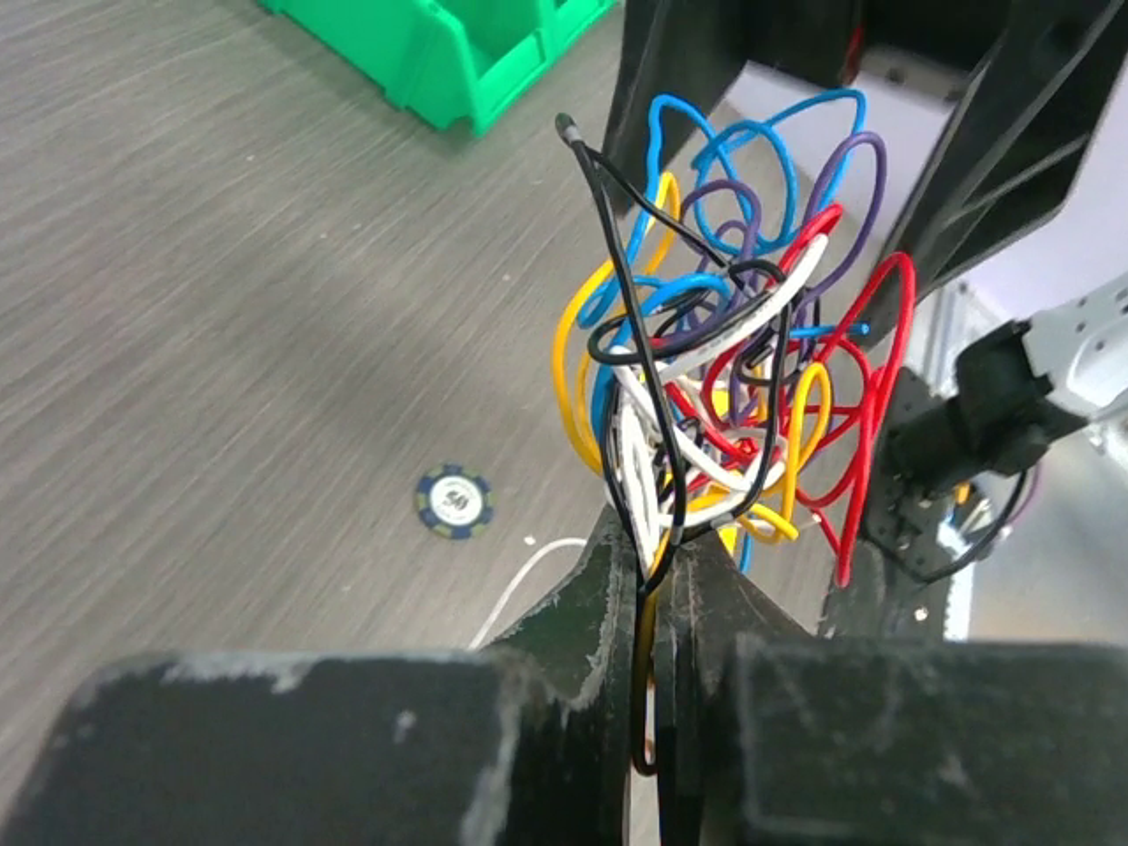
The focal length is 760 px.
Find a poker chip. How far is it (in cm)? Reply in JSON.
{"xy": [452, 497], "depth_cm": 39.1}
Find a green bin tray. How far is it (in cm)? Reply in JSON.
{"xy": [452, 53], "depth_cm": 45.3}
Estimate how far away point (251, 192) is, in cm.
40.8
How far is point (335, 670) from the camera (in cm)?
3.3
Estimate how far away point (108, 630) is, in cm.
29.0
